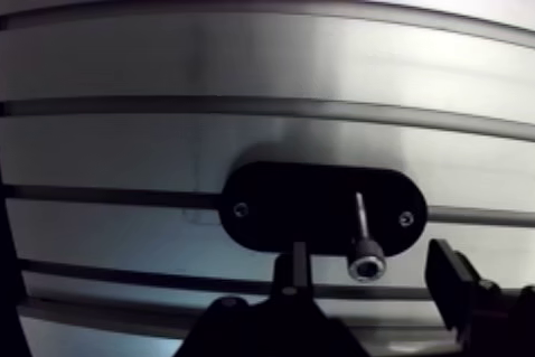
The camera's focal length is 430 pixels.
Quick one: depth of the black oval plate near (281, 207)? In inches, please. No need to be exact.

8 in.

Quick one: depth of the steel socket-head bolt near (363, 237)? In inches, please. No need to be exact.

7 in.

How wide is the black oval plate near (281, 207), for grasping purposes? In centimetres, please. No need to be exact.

4 cm.

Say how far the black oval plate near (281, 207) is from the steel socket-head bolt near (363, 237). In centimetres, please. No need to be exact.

4 cm.

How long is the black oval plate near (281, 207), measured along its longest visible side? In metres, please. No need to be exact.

0.10 m.

